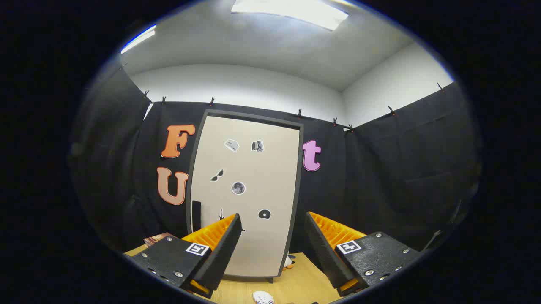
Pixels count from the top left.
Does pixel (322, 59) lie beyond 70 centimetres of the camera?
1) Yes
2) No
1)
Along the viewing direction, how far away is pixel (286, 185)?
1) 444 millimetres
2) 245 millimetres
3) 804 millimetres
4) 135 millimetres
1)
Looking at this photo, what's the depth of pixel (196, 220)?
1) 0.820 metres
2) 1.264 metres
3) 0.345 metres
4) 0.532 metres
3)
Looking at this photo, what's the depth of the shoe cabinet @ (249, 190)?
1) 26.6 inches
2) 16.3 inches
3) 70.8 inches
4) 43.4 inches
2)
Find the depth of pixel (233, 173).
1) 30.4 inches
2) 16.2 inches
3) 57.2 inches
2)
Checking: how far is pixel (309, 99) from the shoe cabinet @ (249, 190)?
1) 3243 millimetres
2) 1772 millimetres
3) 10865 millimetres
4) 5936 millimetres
2)
